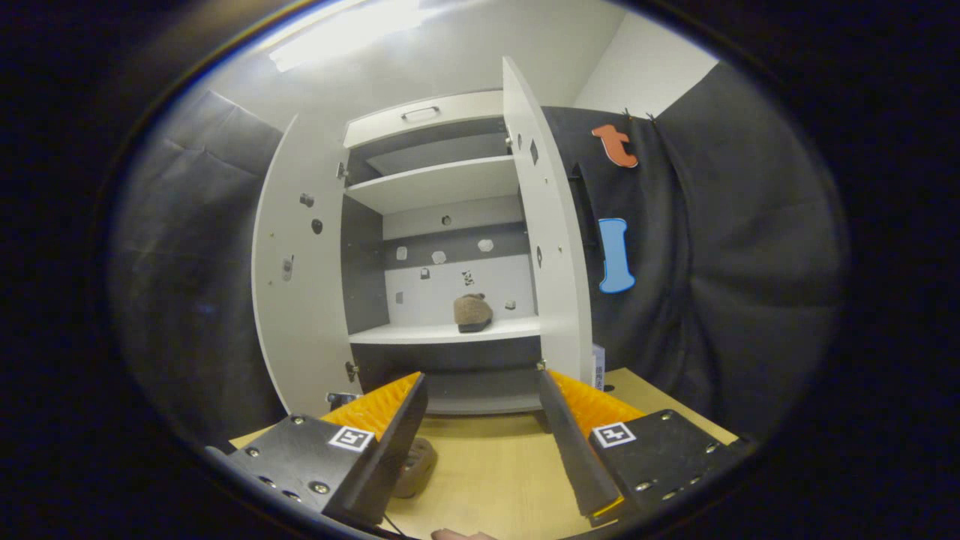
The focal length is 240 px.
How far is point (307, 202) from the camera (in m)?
0.412
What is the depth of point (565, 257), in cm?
24.0
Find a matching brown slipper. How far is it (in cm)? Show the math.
Pixel: (473, 311)
Edge pixels: (453, 314), (492, 311)
Apparent span = √((492 - 453)² + (314 - 311)²) = 39 px
Real span ≈ 9.1 cm
Depth = focal length · real span / apparent span = 240 · 9.1 / 39 = 56.0 cm
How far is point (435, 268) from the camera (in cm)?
80.9
